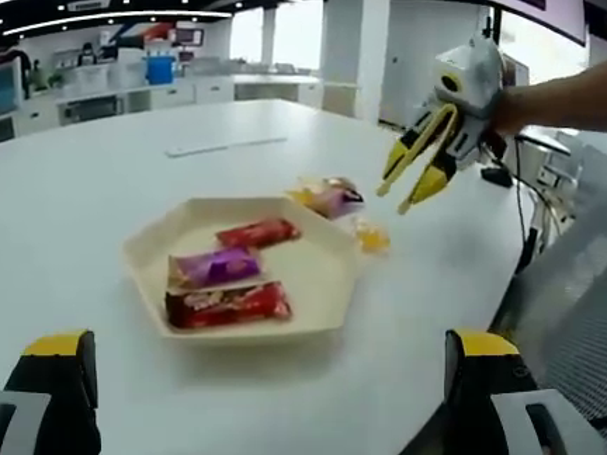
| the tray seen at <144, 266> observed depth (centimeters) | 24.4 |
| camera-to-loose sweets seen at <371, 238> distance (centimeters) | 34.0 |
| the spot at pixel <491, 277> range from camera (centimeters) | 31.1 |
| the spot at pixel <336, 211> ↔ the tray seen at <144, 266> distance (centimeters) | 25.5 |
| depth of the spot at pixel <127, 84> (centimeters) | 193.7 |
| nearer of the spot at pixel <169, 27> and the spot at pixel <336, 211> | spot at pixel <336, 211> |
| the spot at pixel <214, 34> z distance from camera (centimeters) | 523.2 |
